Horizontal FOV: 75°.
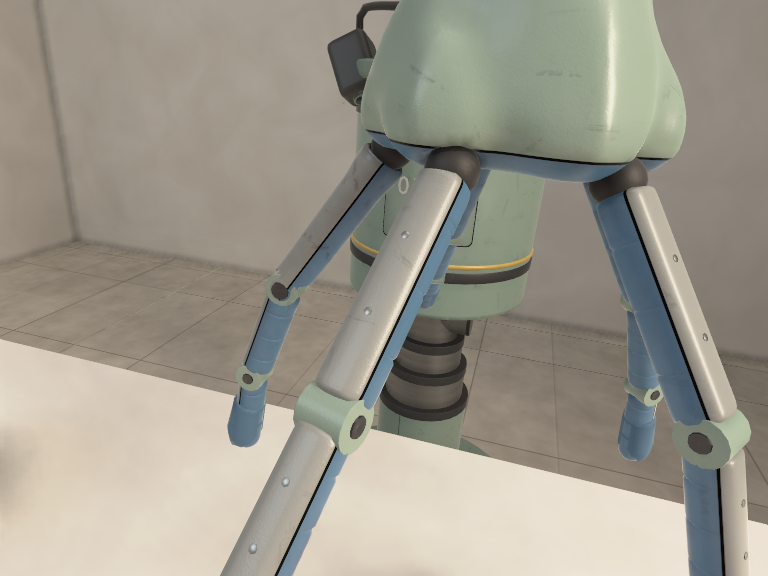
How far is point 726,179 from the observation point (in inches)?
79.33

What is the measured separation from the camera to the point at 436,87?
125 millimetres

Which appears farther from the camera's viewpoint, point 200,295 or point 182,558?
point 200,295

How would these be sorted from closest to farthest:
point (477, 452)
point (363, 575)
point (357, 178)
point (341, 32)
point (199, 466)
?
point (357, 178) < point (363, 575) < point (199, 466) < point (477, 452) < point (341, 32)

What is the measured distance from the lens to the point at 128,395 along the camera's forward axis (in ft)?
1.459

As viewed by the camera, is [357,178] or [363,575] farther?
[363,575]

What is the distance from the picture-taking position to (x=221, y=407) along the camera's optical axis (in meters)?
0.438

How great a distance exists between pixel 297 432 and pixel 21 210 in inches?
128.27

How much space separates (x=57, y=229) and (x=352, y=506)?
10.619 feet

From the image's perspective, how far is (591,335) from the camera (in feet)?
7.677

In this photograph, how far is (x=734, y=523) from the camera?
0.126 metres

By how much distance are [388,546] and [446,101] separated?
0.285m

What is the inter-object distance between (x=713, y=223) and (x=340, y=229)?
235.8 cm

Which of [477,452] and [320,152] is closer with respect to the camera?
[477,452]

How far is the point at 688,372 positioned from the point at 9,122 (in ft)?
10.691

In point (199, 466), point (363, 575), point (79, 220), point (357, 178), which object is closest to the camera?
point (357, 178)

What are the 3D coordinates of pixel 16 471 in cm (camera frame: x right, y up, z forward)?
(-25.9, -12.9, 35.4)

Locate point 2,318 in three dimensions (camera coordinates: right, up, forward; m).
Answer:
(-1.595, -0.128, 2.102)

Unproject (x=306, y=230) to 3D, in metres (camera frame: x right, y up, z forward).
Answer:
(-0.029, 0.022, 0.191)

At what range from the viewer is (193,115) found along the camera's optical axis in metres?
2.571

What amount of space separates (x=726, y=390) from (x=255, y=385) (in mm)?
173

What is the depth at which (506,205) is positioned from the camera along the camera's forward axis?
2.193ft

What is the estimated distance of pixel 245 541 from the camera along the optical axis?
107 millimetres
